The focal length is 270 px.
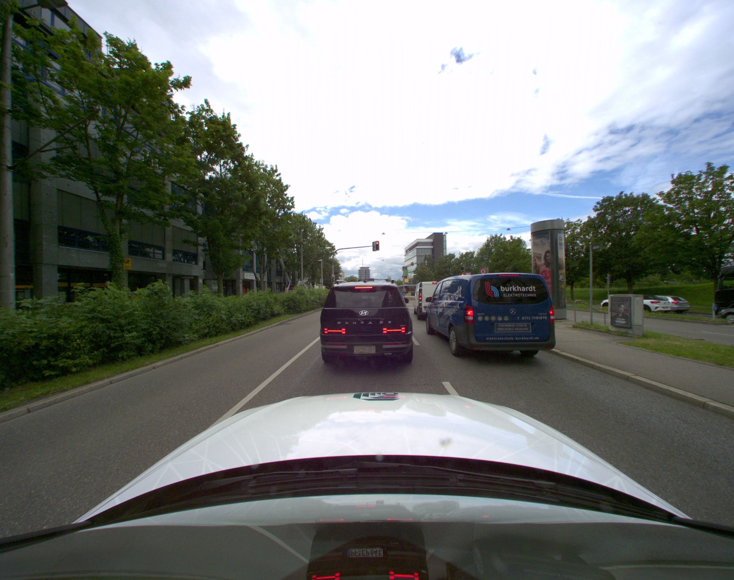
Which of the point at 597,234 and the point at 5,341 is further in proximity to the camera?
the point at 597,234

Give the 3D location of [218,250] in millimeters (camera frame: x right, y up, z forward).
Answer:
(-12278, 2971, 21978)

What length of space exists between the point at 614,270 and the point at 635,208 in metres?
7.58

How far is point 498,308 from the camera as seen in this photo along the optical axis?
216 inches

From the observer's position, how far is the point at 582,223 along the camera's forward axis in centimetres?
3344

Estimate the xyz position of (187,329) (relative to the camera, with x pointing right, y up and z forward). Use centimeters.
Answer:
(-534, -117, 793)

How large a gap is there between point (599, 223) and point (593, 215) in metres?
1.62

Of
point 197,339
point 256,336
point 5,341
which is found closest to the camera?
point 5,341

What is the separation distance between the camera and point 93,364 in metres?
5.61

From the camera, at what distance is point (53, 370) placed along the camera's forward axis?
4.87 meters

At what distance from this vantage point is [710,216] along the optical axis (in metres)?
21.8

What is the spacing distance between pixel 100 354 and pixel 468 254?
203 ft

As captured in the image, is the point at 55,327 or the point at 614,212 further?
the point at 614,212

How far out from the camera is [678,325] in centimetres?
1573

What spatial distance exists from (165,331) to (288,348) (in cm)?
322

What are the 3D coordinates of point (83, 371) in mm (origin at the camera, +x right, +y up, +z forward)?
(-5573, -1583, 5293)

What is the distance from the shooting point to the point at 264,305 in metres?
13.0

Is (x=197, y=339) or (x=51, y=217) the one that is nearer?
(x=197, y=339)

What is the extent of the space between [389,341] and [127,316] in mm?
6170

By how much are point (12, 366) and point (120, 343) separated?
1472mm

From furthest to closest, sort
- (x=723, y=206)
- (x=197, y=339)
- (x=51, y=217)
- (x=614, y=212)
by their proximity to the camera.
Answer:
1. (x=614, y=212)
2. (x=723, y=206)
3. (x=51, y=217)
4. (x=197, y=339)

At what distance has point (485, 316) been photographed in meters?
5.50

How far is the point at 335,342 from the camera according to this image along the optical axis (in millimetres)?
5052
